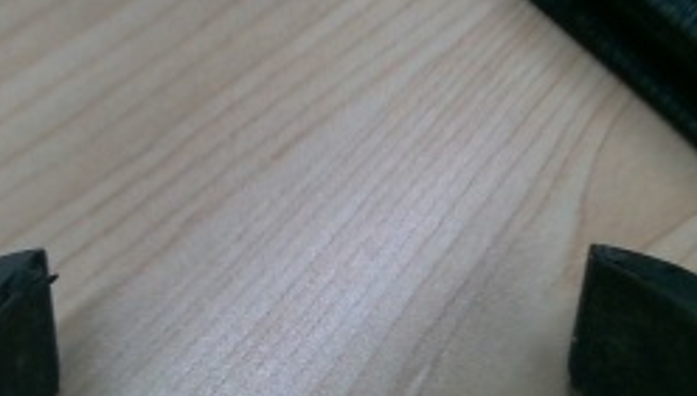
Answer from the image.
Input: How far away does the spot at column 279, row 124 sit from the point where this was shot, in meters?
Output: ~0.123 meters
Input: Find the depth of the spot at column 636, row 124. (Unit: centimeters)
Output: ~13.3 centimeters
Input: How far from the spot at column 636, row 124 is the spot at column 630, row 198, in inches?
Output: ~0.7 inches
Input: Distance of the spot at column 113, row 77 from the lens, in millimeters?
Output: ~125 millimeters
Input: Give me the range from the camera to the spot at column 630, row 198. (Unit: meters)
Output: ~0.124 meters
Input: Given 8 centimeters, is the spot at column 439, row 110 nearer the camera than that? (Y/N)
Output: N
